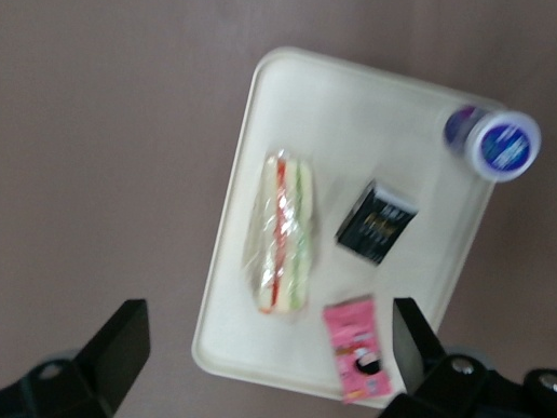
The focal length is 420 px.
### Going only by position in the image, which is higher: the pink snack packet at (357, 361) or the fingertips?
the fingertips

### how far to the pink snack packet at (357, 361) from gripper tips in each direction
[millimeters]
right 73; down 216; forward 292

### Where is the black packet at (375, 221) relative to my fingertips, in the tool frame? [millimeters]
right 83; down 43; forward 260

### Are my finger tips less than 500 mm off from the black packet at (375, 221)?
yes

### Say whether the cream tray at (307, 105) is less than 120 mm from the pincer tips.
no

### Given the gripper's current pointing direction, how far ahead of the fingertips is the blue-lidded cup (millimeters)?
195

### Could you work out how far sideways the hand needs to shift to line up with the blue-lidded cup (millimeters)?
right 176

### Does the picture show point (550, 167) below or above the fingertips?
above

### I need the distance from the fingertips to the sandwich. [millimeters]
275

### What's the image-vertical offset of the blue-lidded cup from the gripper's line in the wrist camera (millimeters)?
up 41

